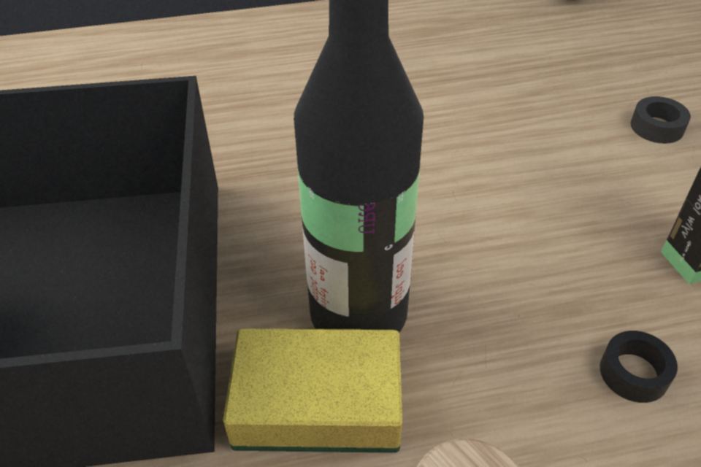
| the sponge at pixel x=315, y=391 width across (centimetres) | 11.1 |
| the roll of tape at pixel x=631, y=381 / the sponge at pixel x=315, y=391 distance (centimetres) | 21.5 |
